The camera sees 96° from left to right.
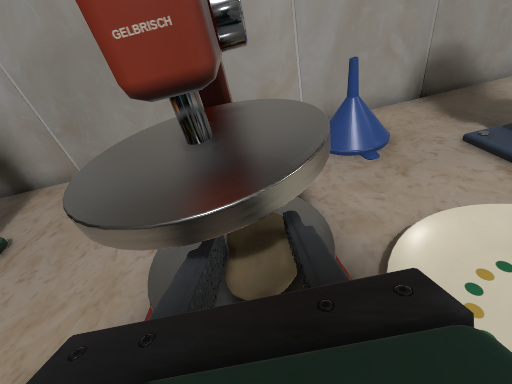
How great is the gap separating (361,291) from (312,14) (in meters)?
0.468

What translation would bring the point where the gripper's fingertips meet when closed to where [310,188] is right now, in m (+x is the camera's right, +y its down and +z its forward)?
(0.074, -0.037, 0.126)

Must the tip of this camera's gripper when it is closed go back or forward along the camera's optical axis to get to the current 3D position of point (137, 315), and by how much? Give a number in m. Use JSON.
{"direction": "forward", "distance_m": 0.026}

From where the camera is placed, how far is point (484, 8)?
0.411 meters

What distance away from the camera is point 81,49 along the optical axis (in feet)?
1.267

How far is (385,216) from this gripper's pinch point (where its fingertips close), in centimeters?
15.0

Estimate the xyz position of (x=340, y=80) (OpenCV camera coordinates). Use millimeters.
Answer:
(167, -220, 455)

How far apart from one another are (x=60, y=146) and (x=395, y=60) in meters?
0.689

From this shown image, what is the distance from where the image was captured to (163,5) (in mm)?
93

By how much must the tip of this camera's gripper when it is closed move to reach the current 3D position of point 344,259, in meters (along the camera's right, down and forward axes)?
(0.082, 0.030, 0.029)

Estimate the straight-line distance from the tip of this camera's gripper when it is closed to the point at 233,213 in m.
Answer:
0.097

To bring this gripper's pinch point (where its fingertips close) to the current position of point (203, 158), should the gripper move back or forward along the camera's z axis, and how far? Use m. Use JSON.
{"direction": "back", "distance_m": 0.056}

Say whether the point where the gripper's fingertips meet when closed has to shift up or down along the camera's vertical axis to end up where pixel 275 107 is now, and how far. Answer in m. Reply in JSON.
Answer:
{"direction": "up", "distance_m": 0.097}

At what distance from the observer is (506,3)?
0.410 metres

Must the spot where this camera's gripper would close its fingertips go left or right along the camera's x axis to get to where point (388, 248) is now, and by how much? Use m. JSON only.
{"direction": "right", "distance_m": 0.123}

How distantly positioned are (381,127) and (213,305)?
1.181 ft

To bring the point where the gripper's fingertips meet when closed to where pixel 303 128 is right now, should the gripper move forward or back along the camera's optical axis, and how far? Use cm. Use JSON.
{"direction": "back", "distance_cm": 5.1}

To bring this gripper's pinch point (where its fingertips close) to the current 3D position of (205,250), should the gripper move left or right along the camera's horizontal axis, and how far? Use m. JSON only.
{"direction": "left", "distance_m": 0.030}

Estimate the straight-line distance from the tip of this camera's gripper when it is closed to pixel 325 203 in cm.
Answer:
12.9

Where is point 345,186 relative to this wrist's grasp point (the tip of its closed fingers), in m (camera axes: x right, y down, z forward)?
(0.116, -0.039, 0.114)
